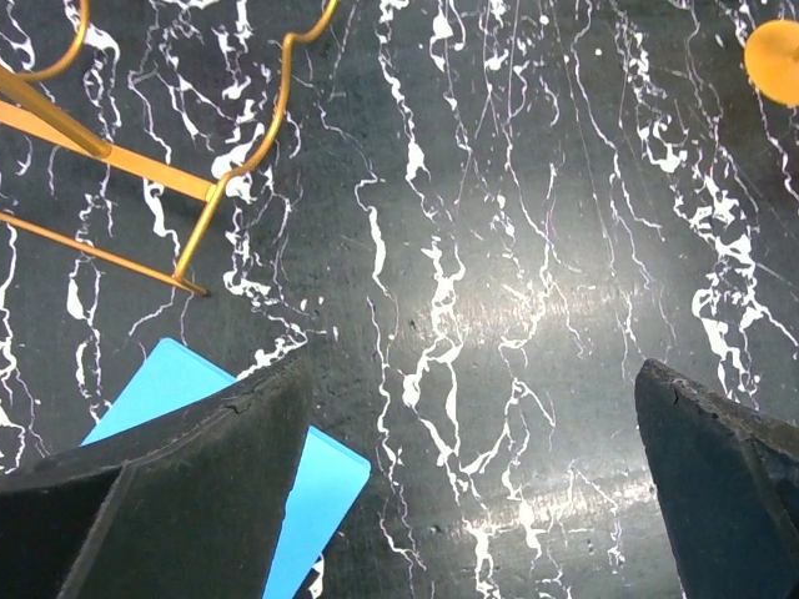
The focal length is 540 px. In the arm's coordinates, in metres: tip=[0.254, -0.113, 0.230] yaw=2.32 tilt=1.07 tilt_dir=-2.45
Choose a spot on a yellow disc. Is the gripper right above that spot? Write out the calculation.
Yellow disc: at (789, 80)
Going straight down, the gripper lands at: (441, 392)
Gap right in the picture ≈ 0.275 m
Gap up in the picture ≈ 0.247 m
Picture right, in the arm's axes = (cos(yaw), sin(yaw)) = (cos(2.32), sin(2.32)) = (-0.681, 0.732)
Picture up, in the arm's axes = (-sin(yaw), cos(yaw)) = (-0.732, -0.681)
Move = gap right · picture right + gap up · picture up = 0.275 · (-0.681, 0.732) + 0.247 · (-0.732, -0.681) = (-0.368, 0.033) m
Target = tip + move = (0.254, -0.113) + (-0.368, 0.033) = (-0.114, -0.080) m
Distance to move = √((-0.368)² + 0.033²) = 0.369 m
Lined up (within 0.02 m)? 0.369 ≥ 0.02, so no
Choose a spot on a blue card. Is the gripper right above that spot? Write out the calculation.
Blue card: at (176, 379)
Going straight down, the gripper lands at: (441, 392)
Gap right in the picture ≈ -0.169 m
Gap up in the picture ≈ 0.007 m
Picture right, in the arm's axes = (cos(yaw), sin(yaw)) = (cos(2.32), sin(2.32)) = (-0.681, 0.732)
Picture up, in the arm's axes = (-sin(yaw), cos(yaw)) = (-0.732, -0.681)
Move = gap right · picture right + gap up · picture up = -0.169 · (-0.681, 0.732) + 0.007 · (-0.732, -0.681) = (0.110, -0.128) m
Target = tip + move = (0.254, -0.113) + (0.110, -0.128) = (0.364, -0.241) m
Distance to move = √(0.110² + (-0.128)²) = 0.169 m
Lined up (within 0.02 m)? 0.169 ≥ 0.02, so no
